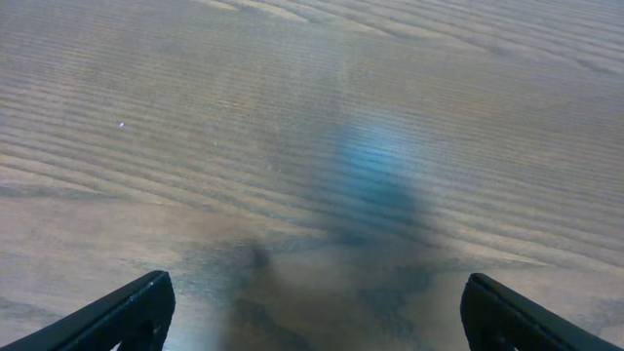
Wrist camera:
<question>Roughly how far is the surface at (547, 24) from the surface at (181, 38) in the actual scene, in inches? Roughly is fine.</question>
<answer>13 in.</answer>
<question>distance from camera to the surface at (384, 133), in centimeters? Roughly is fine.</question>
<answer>22 cm.</answer>
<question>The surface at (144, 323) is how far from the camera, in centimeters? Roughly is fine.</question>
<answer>8 cm.</answer>
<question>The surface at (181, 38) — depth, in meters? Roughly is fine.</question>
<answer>0.25 m.</answer>
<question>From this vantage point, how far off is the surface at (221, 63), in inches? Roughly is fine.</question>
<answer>9 in.</answer>
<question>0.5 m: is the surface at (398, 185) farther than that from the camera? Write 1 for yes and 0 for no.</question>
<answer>0</answer>
